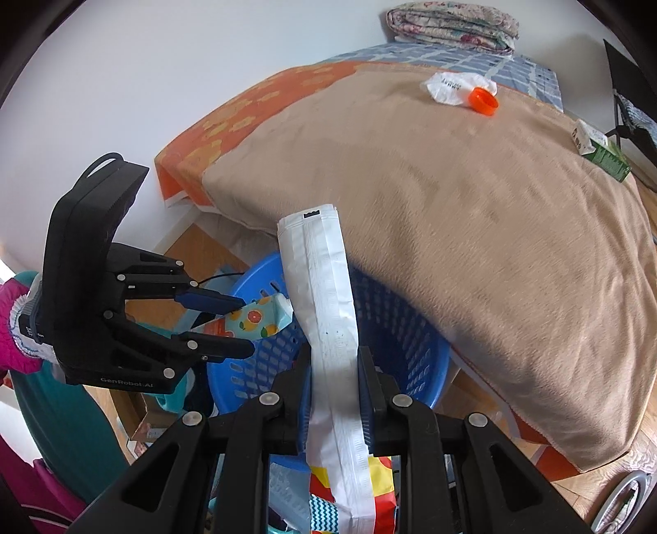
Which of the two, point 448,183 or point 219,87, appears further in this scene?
point 219,87

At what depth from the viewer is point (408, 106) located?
304mm

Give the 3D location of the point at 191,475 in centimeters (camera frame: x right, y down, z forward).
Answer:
(-3.6, 4.9, 4.5)

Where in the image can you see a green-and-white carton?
(601,149)

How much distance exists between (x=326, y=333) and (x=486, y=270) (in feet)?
0.46

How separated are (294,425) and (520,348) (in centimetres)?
16.7

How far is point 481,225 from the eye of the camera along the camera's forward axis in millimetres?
188

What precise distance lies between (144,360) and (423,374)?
258 millimetres

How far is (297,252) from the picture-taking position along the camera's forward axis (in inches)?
5.37

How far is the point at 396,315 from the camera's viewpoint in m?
0.35

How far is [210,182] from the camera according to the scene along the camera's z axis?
13.56 inches

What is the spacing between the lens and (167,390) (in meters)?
0.11

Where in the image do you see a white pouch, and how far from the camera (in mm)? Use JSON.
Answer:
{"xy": [324, 296], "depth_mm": 123}

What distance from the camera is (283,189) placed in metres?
0.27

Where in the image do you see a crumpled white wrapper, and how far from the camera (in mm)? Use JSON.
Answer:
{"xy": [451, 88], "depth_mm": 276}

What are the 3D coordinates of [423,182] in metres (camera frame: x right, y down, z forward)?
(0.090, -0.100, 0.221)

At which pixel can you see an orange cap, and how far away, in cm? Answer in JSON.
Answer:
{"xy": [485, 100], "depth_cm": 25.6}

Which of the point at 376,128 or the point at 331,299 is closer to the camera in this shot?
the point at 331,299

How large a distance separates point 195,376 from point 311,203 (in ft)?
1.34

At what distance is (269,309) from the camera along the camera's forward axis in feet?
0.62

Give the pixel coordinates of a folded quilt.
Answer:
[451, 27]

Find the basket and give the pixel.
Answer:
[410, 369]

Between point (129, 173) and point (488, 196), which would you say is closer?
point (129, 173)
